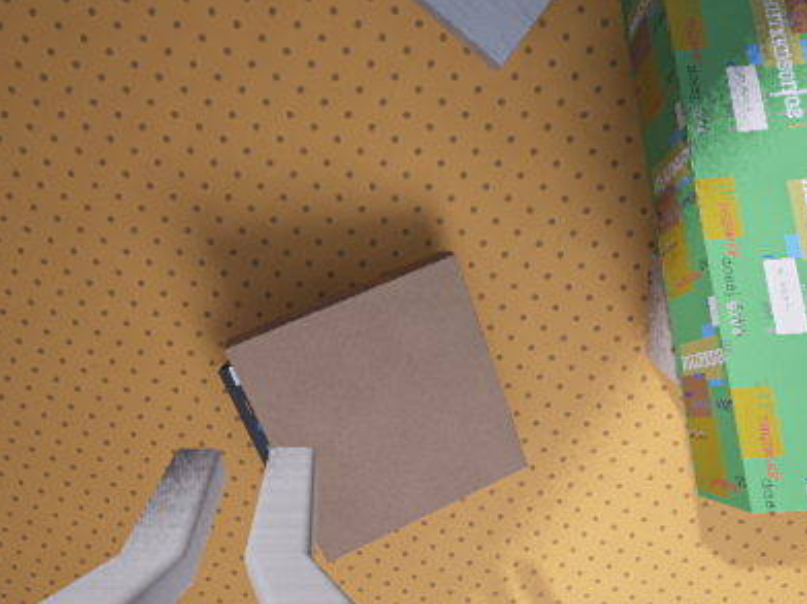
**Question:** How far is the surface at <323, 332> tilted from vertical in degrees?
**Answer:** 74

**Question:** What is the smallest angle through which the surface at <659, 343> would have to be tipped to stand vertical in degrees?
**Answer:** 0

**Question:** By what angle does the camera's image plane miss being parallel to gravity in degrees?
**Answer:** 74

